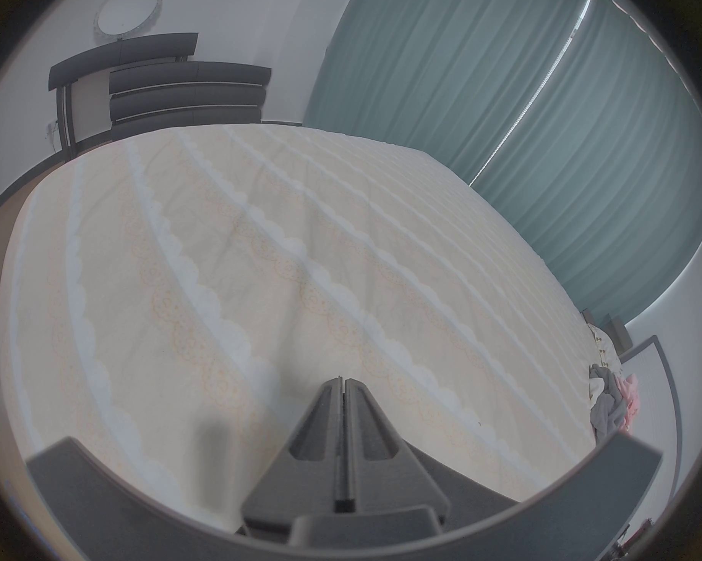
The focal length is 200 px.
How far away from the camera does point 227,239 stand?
13.6cm

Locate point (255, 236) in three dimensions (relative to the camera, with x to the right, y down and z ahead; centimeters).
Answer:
(-7.7, -3.6, 14.8)

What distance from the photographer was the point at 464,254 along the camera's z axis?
29.4cm

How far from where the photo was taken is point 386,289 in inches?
6.75

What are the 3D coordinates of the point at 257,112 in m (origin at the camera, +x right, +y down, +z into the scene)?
(-0.774, -1.424, 1.257)

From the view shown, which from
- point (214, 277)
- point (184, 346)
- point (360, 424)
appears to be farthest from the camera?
point (214, 277)

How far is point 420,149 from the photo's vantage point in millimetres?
1265

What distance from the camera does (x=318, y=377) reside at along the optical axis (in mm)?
107

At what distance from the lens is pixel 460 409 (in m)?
0.13

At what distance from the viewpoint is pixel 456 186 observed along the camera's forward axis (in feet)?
2.24

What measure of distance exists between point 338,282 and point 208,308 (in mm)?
93

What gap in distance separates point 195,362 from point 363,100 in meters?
1.99

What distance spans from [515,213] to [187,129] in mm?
1593

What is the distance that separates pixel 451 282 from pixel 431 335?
3.64 inches

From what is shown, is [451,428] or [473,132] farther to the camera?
[473,132]

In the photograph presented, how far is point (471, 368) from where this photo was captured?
0.16 meters

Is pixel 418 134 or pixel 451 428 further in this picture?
pixel 418 134

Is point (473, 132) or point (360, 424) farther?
point (473, 132)

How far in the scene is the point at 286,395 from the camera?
0.09 meters

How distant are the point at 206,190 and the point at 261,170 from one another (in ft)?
0.26

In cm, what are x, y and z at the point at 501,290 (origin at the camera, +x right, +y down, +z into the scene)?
(25.2, 1.6, 28.4)

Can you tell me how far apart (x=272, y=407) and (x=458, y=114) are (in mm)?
1657

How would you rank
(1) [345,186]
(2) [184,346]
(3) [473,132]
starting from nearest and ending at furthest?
(2) [184,346] → (1) [345,186] → (3) [473,132]
